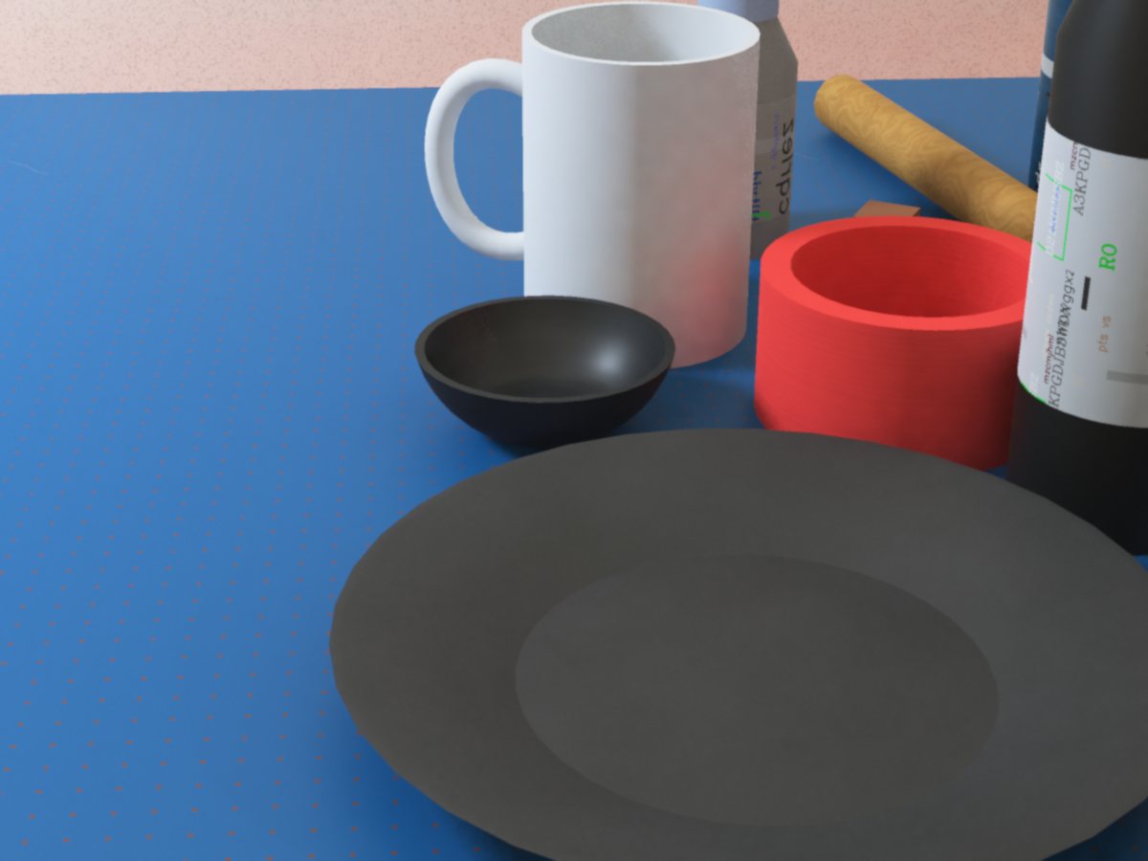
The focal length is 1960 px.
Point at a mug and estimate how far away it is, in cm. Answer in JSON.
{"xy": [625, 163], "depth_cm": 62.5}
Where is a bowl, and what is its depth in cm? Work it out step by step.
Position in the image: (544, 366)
Edge pixels: (422, 372), (668, 372)
Apparent size = 668 - 422 = 246 px
Real size ≈ 7.4 cm
Depth = focal length × real size / apparent size = 1960 × 7.4 / 246 = 59.0 cm
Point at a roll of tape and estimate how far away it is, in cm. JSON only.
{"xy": [892, 357], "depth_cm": 57.4}
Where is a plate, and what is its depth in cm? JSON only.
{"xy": [752, 654], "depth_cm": 49.5}
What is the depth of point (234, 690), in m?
0.49
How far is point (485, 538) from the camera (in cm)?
52.7
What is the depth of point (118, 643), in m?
0.51
